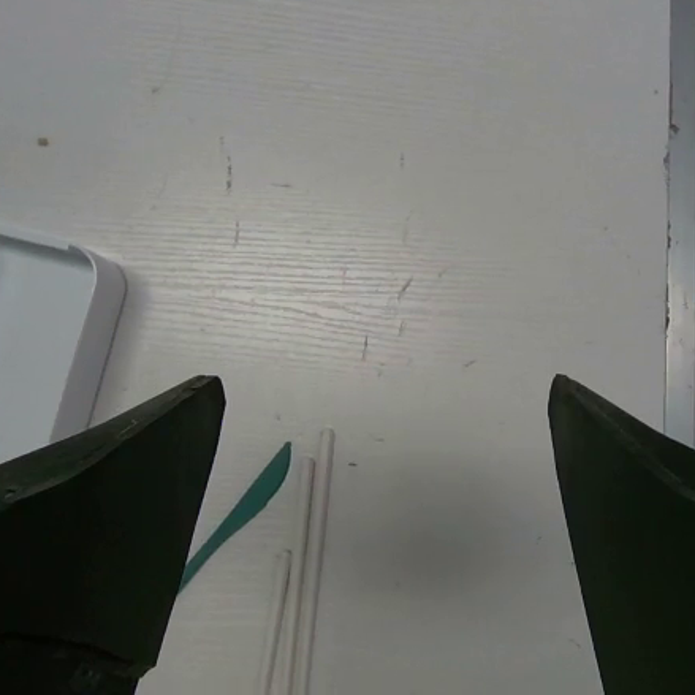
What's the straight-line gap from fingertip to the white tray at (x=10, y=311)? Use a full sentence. Distance from the claw tips to the white tray is estimated at 309 millimeters.
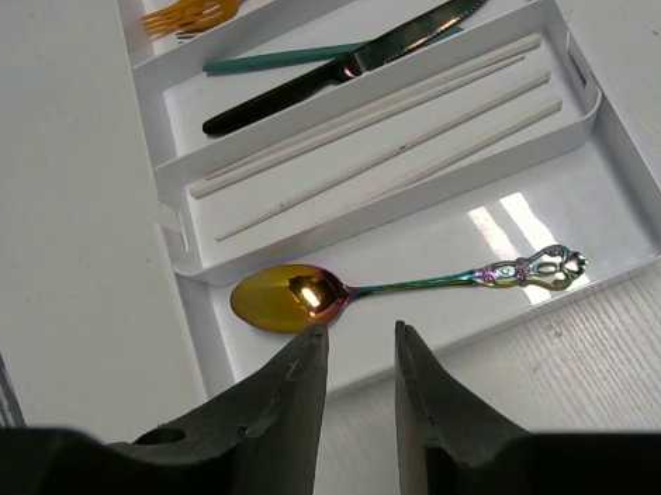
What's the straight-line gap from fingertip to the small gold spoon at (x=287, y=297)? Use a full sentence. Distance from the claw tips to the small gold spoon is estimated at 178 millimeters.
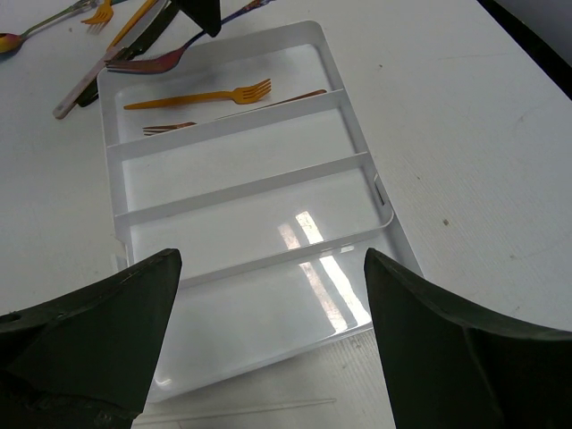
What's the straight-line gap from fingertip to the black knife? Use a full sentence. Distance from the claw tips to the black knife is estimated at 440 millimeters.
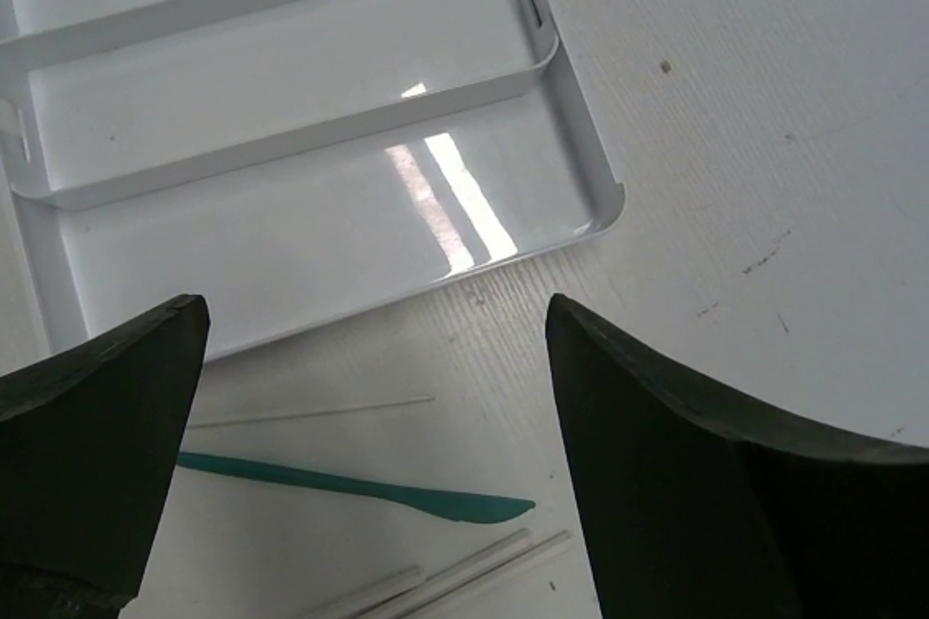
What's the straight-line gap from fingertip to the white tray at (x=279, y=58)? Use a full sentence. Distance from the claw tips to the white tray is estimated at 224 millimeters.
